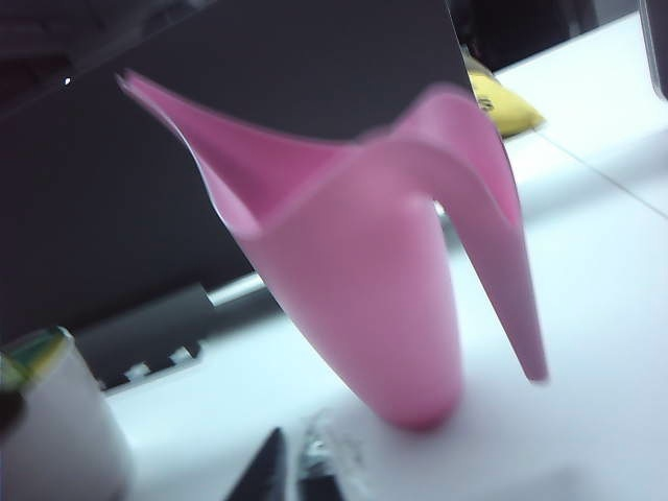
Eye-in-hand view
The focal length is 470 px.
Input: Which is nearer in depth, the arched handle @ (499, 245) or the surface at (176, 73)?
Output: The arched handle @ (499, 245)
Input: What depth would a depth sensor at the camera report for the surface at (10, 62)?
Output: 4054 mm
Input: Depth of the surface at (651, 133) from the viewer?
Output: 588 mm
